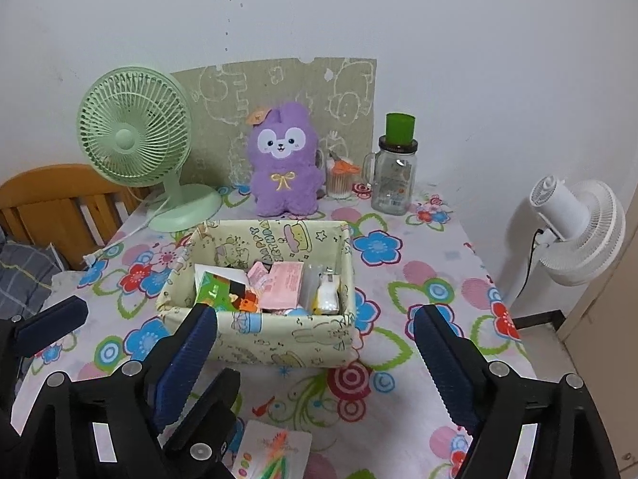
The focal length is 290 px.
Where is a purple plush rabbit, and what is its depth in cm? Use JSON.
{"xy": [286, 165], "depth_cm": 52.9}
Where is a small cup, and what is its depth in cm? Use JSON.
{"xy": [340, 177], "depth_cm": 58.4}
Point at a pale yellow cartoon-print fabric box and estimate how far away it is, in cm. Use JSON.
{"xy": [279, 340], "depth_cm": 26.8}
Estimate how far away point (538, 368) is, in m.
0.90
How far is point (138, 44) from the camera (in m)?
0.47
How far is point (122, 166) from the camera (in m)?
0.41
